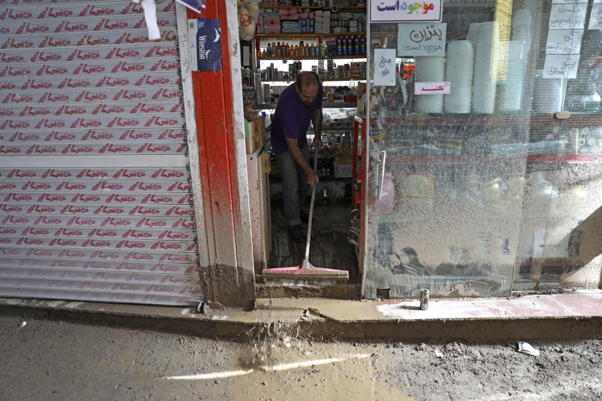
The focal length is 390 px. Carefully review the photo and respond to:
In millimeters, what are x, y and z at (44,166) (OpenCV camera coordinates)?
(-2222, -296, 3383)

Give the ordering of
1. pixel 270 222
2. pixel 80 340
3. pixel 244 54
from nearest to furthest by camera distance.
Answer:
pixel 80 340 < pixel 270 222 < pixel 244 54

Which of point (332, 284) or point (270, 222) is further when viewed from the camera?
point (270, 222)

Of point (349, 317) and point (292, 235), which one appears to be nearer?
point (349, 317)

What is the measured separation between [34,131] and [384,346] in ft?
11.4

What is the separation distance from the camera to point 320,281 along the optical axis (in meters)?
3.54

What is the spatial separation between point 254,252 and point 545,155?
8.51 ft

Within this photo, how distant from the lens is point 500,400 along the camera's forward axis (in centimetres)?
267

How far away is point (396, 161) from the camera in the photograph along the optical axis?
3.21 meters

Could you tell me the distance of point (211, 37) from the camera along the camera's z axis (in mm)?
2902

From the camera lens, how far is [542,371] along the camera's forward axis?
292 centimetres

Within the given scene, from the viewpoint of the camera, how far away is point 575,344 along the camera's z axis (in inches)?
127

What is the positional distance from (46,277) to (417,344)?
11.1 ft

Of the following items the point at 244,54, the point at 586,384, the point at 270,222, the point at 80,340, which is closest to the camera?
the point at 586,384

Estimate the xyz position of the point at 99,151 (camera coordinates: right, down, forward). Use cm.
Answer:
(-169, -41, 328)

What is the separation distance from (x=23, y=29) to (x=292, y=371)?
3.46 metres

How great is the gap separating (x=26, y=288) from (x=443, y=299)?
3.88 m

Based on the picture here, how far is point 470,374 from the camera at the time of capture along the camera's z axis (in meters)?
2.91

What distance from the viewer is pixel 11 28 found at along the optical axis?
3166mm

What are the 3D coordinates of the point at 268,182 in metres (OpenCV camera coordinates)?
(-0.36, -0.20, 4.29)

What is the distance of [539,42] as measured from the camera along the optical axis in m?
2.98

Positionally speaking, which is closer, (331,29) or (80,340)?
(80,340)

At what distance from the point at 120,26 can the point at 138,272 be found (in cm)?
205
